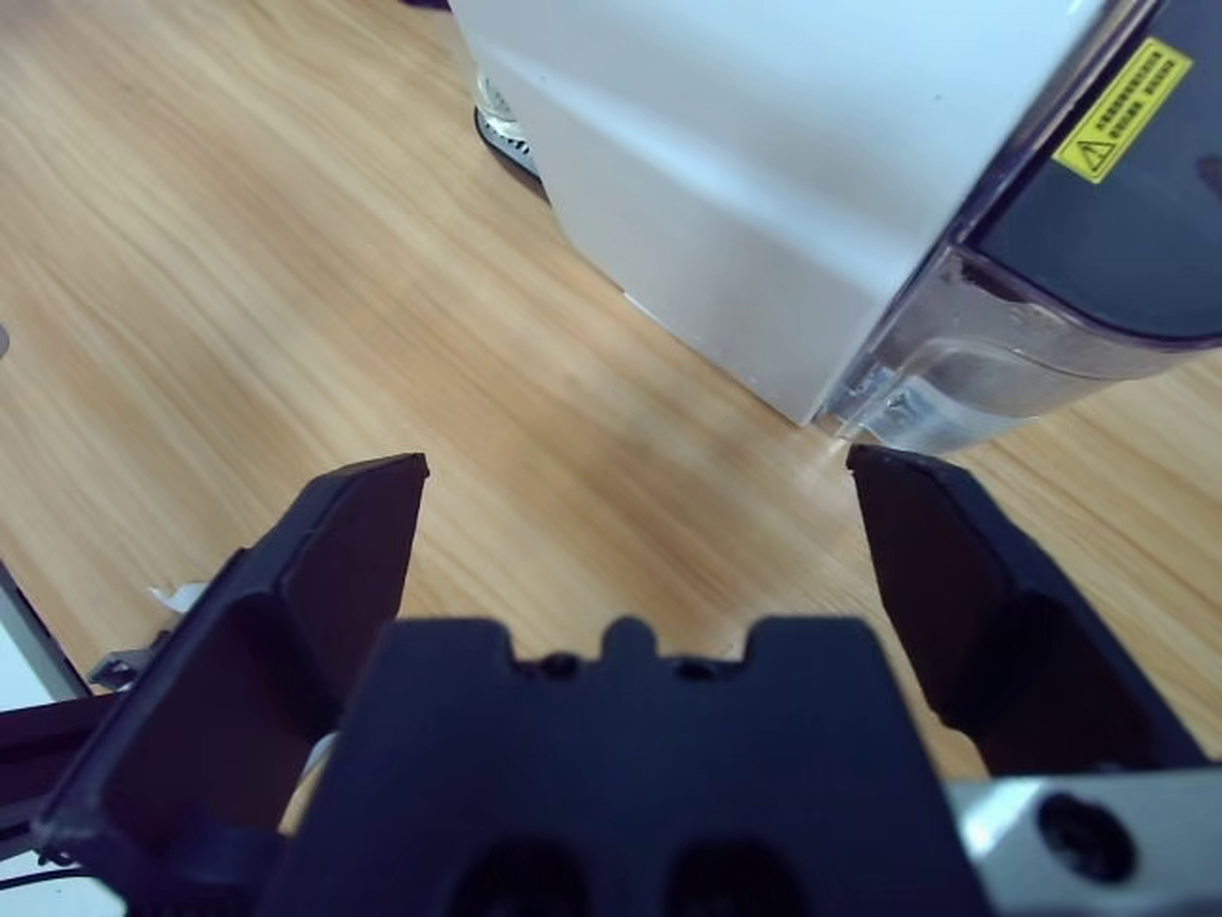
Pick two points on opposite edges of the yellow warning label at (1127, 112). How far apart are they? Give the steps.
Actual span ≈ 1.2 cm
Endpoints: (1104, 94), (1144, 126)
Apparent span = √((1144 − 1104)² + (126 − 94)²) = 51 px
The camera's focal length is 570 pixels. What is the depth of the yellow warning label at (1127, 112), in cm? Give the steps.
Depth = focal length × actual span ÷ apparent span = 570 × 1.2 ÷ 51 = 13.4 cm
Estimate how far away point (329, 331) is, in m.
0.344
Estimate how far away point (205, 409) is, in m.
0.347
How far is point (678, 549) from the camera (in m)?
0.298
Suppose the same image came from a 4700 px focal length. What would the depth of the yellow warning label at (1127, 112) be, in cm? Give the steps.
Depth = focal length × actual span ÷ apparent span = 4700 × 1.2 ÷ 51 = 110.6 cm
